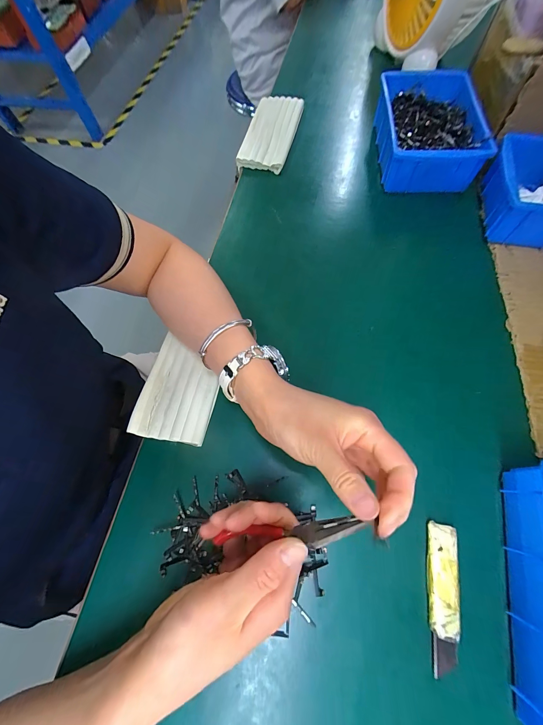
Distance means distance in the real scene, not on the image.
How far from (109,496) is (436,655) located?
0.353 meters

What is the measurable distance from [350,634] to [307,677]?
0.150 ft

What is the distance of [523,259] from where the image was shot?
0.373 metres

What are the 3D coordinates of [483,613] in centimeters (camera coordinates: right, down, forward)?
(18.4, 21.7, 25.0)

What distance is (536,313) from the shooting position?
1.124 feet

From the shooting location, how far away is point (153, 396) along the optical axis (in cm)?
31.4

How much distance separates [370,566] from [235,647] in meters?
0.154

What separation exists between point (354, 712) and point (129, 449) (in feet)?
1.072

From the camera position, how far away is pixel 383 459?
0.640 feet

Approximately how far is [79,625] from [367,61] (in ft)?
3.070

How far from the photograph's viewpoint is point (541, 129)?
37.3 centimetres

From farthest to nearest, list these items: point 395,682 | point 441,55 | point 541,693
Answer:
point 441,55 > point 395,682 > point 541,693

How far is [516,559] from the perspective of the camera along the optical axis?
0.243m

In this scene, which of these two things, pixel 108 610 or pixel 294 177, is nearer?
pixel 108 610

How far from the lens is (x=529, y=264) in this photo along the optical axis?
14.54 inches

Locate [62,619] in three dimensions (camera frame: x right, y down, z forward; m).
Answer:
(-0.303, 0.372, 0.418)

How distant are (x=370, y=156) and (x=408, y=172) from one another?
0.338 feet

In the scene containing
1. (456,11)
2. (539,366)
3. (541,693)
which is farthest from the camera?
(456,11)

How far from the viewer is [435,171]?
39.9 cm

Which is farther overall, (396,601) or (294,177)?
(294,177)

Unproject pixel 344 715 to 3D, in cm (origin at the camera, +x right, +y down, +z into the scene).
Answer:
(5.7, 27.2, 22.3)

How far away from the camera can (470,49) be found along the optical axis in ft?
1.656
